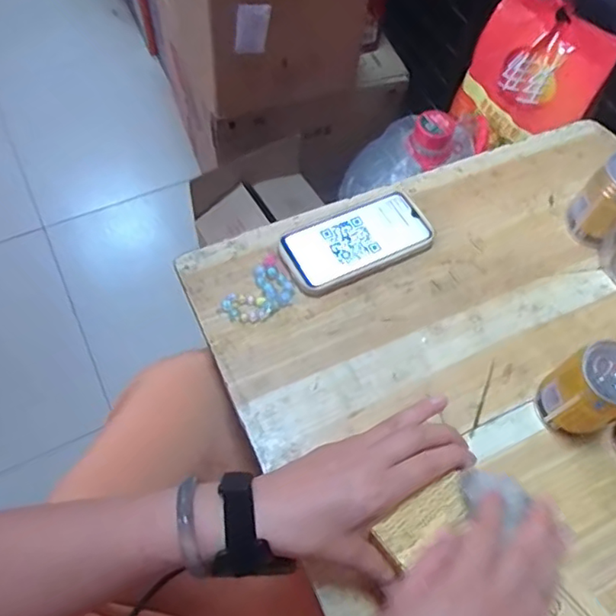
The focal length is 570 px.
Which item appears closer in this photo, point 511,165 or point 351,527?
point 351,527

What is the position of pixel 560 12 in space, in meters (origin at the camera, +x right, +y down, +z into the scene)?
(0.360, -0.421, 0.819)

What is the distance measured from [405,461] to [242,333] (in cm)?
22.9

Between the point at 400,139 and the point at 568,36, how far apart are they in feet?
0.928

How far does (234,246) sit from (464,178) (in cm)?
29.6

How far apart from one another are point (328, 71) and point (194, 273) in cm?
57.9

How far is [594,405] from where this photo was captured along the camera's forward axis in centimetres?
49.1

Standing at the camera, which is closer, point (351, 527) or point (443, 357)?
point (351, 527)

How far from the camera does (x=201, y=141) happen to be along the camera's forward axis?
1.229 metres

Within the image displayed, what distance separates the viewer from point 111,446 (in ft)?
1.979

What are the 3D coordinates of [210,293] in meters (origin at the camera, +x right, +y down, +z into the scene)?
(-0.100, -0.015, 0.593)

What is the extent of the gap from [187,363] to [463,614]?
378 mm

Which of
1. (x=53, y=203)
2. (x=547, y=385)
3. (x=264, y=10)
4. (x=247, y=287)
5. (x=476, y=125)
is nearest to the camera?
(x=547, y=385)

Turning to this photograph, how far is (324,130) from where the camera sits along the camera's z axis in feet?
3.722

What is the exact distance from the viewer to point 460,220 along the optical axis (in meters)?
0.667

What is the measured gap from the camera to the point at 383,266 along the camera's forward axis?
62.2cm

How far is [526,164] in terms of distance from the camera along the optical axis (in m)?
0.726

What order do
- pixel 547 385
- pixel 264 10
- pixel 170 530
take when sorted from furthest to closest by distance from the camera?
pixel 264 10, pixel 547 385, pixel 170 530

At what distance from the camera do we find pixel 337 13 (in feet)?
2.995

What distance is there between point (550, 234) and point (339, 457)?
0.406m

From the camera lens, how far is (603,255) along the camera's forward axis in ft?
2.144

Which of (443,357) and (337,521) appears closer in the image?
(337,521)

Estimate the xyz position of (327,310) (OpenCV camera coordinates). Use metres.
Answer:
(0.020, 0.003, 0.597)
